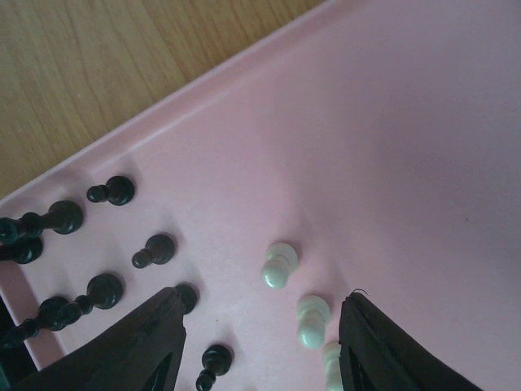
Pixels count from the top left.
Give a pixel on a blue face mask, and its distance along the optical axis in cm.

I can't see the blue face mask here.

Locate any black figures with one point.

x=155, y=250

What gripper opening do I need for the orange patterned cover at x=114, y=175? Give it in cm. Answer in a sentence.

I don't see any orange patterned cover in this image.

